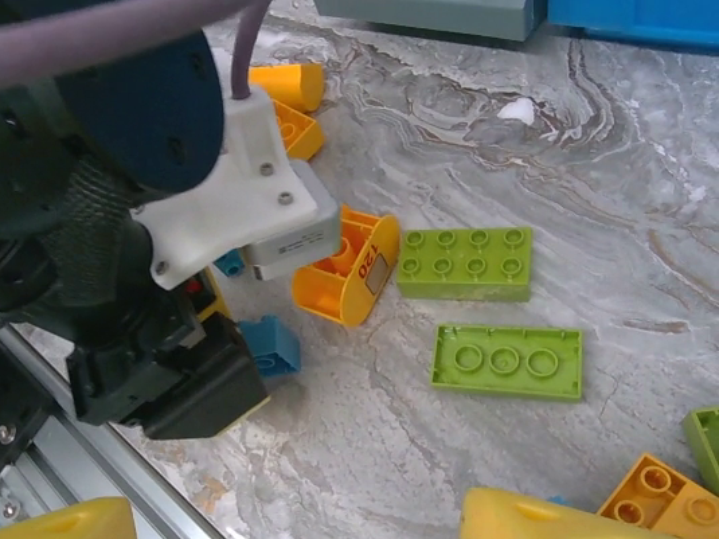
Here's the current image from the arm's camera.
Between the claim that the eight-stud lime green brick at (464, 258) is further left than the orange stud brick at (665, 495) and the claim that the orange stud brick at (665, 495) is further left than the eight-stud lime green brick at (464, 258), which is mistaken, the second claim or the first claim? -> The second claim
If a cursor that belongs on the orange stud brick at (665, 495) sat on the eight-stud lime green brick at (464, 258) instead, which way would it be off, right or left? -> Left
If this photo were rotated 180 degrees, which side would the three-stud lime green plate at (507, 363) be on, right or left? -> Left
